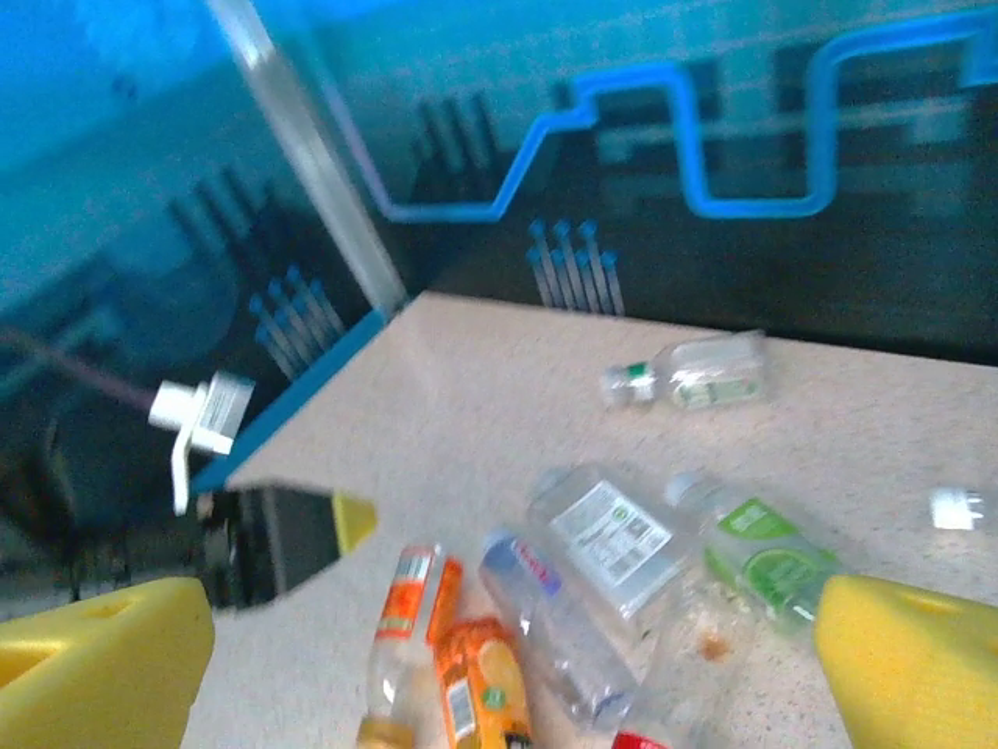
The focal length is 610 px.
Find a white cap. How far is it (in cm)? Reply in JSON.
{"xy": [955, 506], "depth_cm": 42.8}
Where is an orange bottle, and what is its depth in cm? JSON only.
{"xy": [487, 717], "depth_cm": 39.9}
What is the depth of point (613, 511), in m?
0.498
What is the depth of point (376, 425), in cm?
77.5
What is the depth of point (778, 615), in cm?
40.7
